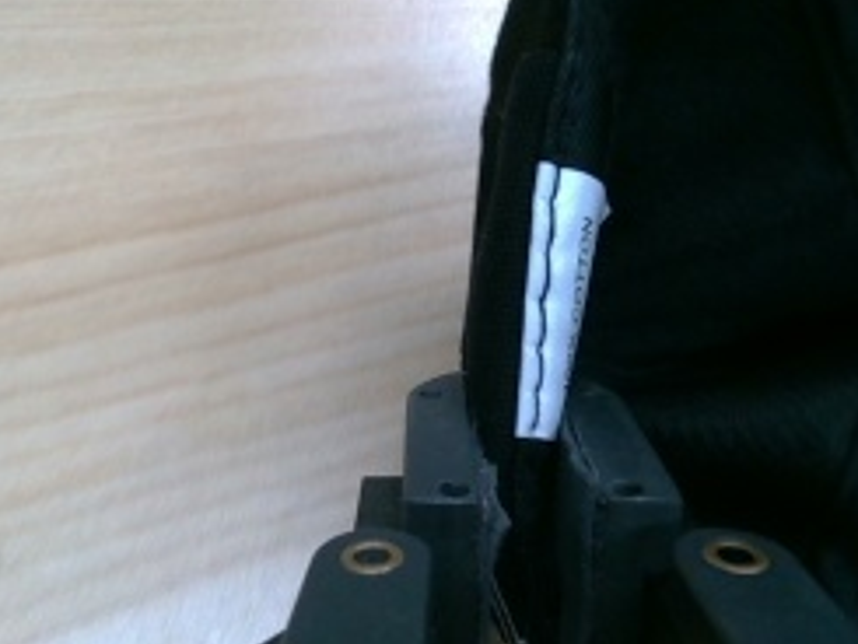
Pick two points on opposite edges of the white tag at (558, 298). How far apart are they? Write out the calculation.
Physical size: about 2.9 cm
Edge pixels: (541, 439), (574, 171)
Size in the image = sqrt((574 - 541)^2 + (439 - 171)^2) = 270 px
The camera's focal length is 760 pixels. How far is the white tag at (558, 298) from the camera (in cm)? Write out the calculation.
Distance = focal length * physical size / size in the image = 760 * 2.9 / 270 = 8.2 cm
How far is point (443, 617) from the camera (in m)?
0.078
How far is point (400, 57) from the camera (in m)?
0.193
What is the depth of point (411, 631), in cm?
6.1
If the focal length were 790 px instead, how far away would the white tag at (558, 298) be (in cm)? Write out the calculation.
Distance = focal length * physical size / size in the image = 790 * 2.9 / 270 = 8.5 cm
